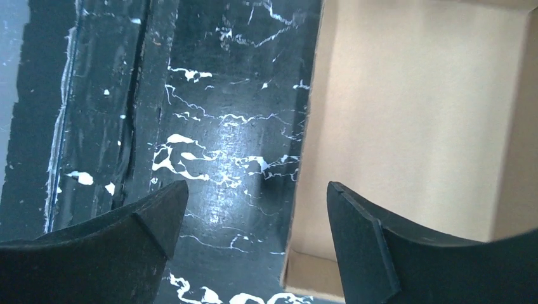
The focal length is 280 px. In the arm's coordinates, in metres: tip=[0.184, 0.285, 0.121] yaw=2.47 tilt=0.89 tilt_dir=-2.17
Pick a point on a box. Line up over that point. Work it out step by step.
Box: at (420, 135)
Going straight down, the gripper lands at: (270, 174)
Offset right in the image ≈ 0.137 m
Offset up in the image ≈ 0.035 m
Image right, in the arm's axes = (cos(yaw), sin(yaw)) = (cos(2.47), sin(2.47)) = (-0.783, 0.622)
Image up, in the arm's axes = (-sin(yaw), cos(yaw)) = (-0.622, -0.783)
Move = offset right · image right + offset up · image up = 0.137 · (-0.783, 0.622) + 0.035 · (-0.622, -0.783) = (-0.129, 0.058) m
Target = tip + move = (0.184, 0.285) + (-0.129, 0.058) = (0.055, 0.343) m
Distance to move = √((-0.129)² + 0.058²) = 0.141 m
Lined up before moving (within 0.02 m)? 0.141 ≥ 0.02, so no
